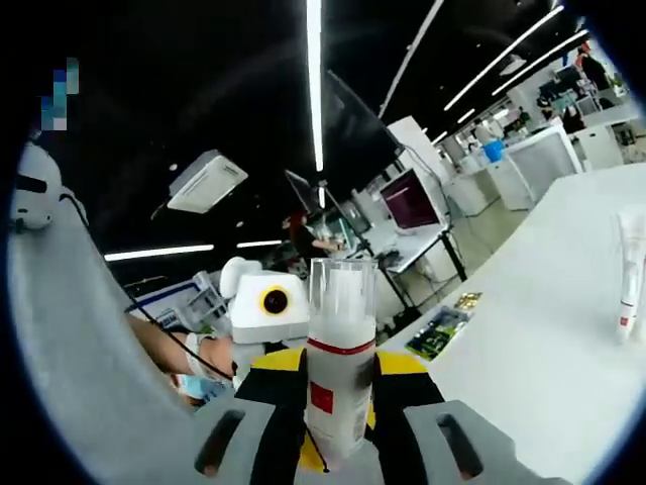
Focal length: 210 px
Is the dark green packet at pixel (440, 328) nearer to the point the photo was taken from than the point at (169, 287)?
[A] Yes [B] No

A

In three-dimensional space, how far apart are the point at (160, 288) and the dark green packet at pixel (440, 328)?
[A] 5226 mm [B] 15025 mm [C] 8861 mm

A

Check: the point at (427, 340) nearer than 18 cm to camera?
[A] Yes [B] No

B

